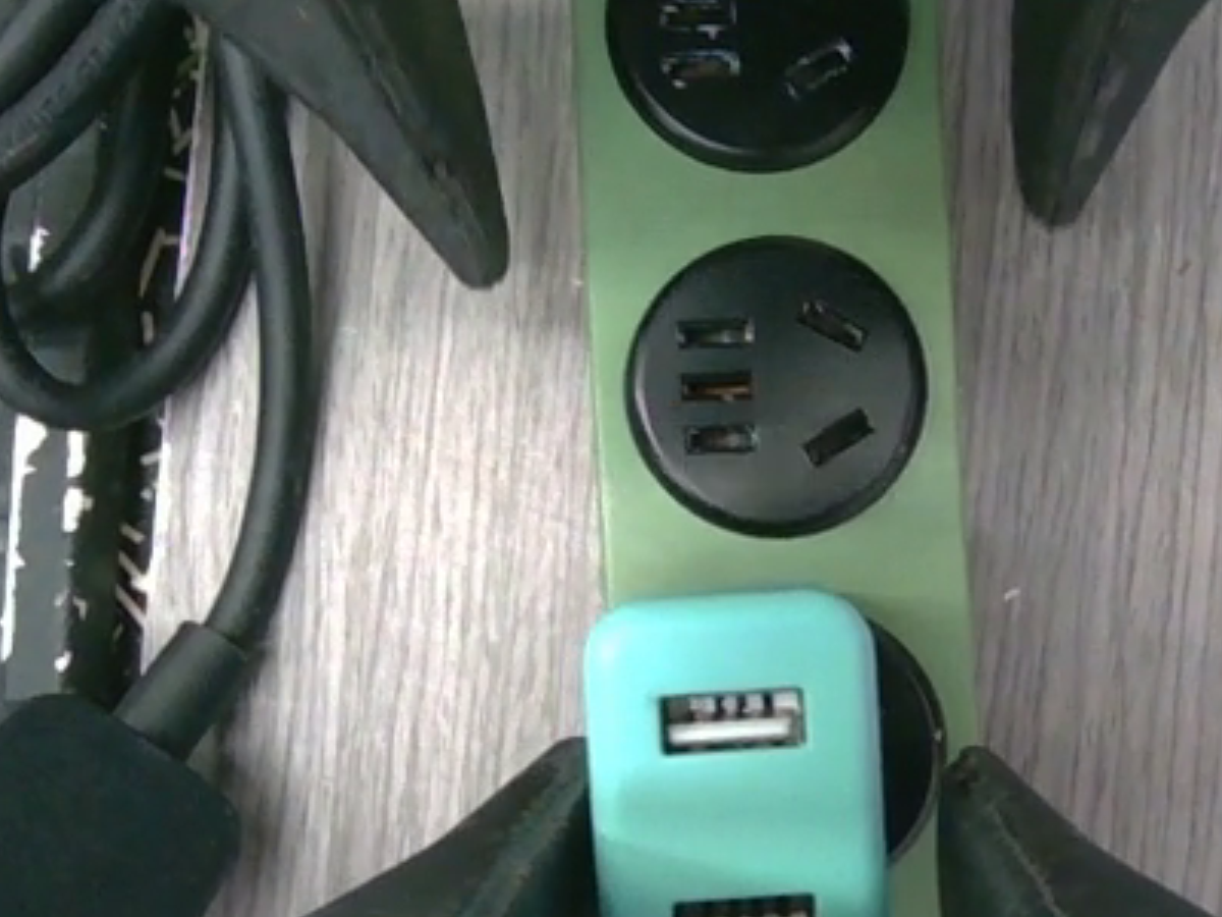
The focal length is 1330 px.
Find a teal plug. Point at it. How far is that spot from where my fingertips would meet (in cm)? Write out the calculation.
Where the fingertips would meet: pixel (766, 773), depth: about 14.9 cm
Teal plug: pixel (731, 689), depth: about 11.4 cm
Ahead = object depth - fingertip depth = 11.4 - 14.9 = -3.5 cm
Right of the fingertips: about -0.2 cm
Down from the fingertips: about -1.1 cm
Distance = sqrt(ahead^2 + right^2 + down^2) = sqrt((-3.5)^2 + (-0.2)^2 + (-1.1)^2) = 3.7 cm
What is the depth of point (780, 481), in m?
0.16
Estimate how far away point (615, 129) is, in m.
0.16
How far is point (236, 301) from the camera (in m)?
0.18
